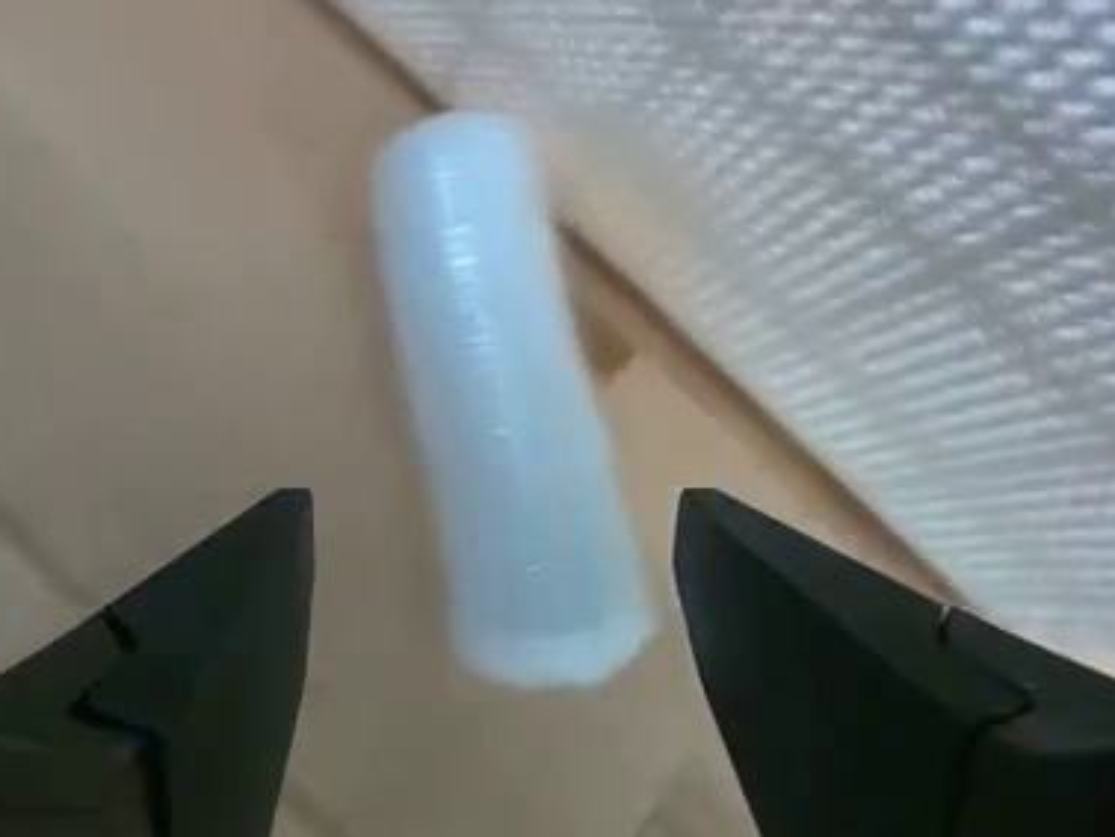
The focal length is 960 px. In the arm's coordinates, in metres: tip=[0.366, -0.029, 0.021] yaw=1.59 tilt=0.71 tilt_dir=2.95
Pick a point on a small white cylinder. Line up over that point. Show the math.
Small white cylinder: at (504, 397)
Going straight down, the gripper lands at: (479, 574)
Gap right in the image ~ 0.003 m
Gap up in the image ~ 0.023 m
Image right, in the arm's axes = (cos(yaw), sin(yaw)) = (cos(1.59), sin(1.59)) = (-0.019, 1.000)
Image up, in the arm's axes = (-sin(yaw), cos(yaw)) = (-1.000, -0.019)
Move = gap right * image right + gap up * image up = 0.003 * (-0.019, 1.000) + 0.023 * (-1.000, -0.019) = (-0.023, 0.003) m
New position = tip + move = (0.366, -0.029) + (-0.023, 0.003) = (0.343, -0.026) m
Distance to move = sqrt((-0.023)**2 + 0.003**2) = 0.023 m
Already lined up (within 0.02 m)? 0.023 >= 0.02, so no
